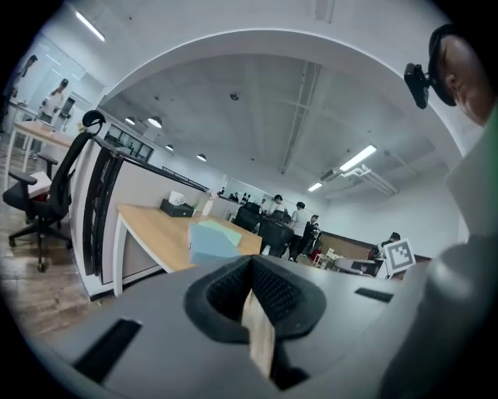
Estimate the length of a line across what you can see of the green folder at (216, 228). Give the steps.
Actual span ≈ 33.0 cm
Edges: (201, 221), (239, 240)
Span in pixels = √((239 − 201)² + (240 − 221)²) = 42 px
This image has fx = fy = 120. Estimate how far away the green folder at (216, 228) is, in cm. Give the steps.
Distance from the camera = focal length × actual span ÷ span in pixels = 120 × 33.0 ÷ 42 = 94.3 cm
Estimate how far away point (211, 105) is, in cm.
332.1
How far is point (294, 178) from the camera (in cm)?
588.2
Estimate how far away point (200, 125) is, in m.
4.692
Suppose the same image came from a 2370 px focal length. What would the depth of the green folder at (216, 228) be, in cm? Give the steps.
Distance from the camera = focal length × actual span ÷ span in pixels = 2370 × 33.0 ÷ 42 = 1862.1 cm
